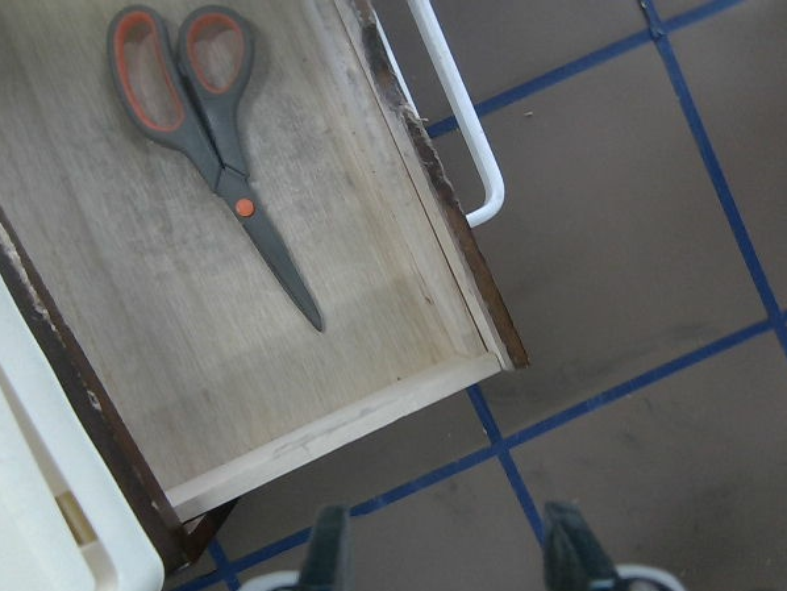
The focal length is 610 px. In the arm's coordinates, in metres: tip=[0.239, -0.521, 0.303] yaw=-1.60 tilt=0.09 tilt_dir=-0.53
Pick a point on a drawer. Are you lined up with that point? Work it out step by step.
Drawer: pixel (205, 391)
Spot straight below the gripper: (403, 381)
Gap right in the picture ≈ -0.115 m
Gap up in the picture ≈ 0.015 m
Picture right, in the arm's axes = (cos(yaw), sin(yaw)) = (cos(-1.60), sin(-1.60)) = (-0.029, -1.000)
Picture up, in the arm's axes = (-sin(yaw), cos(yaw)) = (1.000, -0.029)
Move = gap right · picture right + gap up · picture up = -0.115 · (-0.029, -1.000) + 0.015 · (1.000, -0.029) = (0.018, 0.115) m
Target = tip + move = (0.239, -0.521) + (0.018, 0.115) = (0.257, -0.406) m
Length of the move = √(0.018² + 0.115²) = 0.116 m
Lined up (within 0.02 m)? 0.116 ≥ 0.02, so no
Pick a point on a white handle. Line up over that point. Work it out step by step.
White handle: pixel (457, 95)
Spot straight below the gripper: (403, 381)
Gap right in the picture ≈ 0.029 m
Gap up in the picture ≈ 0.173 m
Picture right, in the arm's axes = (cos(yaw), sin(yaw)) = (cos(-1.60), sin(-1.60)) = (-0.029, -1.000)
Picture up, in the arm's axes = (-sin(yaw), cos(yaw)) = (1.000, -0.029)
Move = gap right · picture right + gap up · picture up = 0.029 · (-0.029, -1.000) + 0.173 · (1.000, -0.029) = (0.172, -0.034) m
Target = tip + move = (0.239, -0.521) + (0.172, -0.034) = (0.411, -0.555) m
Length of the move = √(0.172² + (-0.034)²) = 0.175 m
Lined up before the move (within 0.02 m)? 0.175 ≥ 0.02, so no
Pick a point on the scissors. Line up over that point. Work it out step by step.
Scissors: pixel (182, 99)
Spot straight below the gripper: (403, 381)
Gap right in the picture ≈ -0.120 m
Gap up in the picture ≈ 0.175 m
Picture right, in the arm's axes = (cos(yaw), sin(yaw)) = (cos(-1.60), sin(-1.60)) = (-0.029, -1.000)
Picture up, in the arm's axes = (-sin(yaw), cos(yaw)) = (1.000, -0.029)
Move = gap right · picture right + gap up · picture up = -0.120 · (-0.029, -1.000) + 0.175 · (1.000, -0.029) = (0.178, 0.115) m
Target = tip + move = (0.239, -0.521) + (0.178, 0.115) = (0.417, -0.406) m
Length of the move = √(0.178² + 0.115²) = 0.212 m
Lined up before the move (within 0.02 m)? 0.212 ≥ 0.02, so no
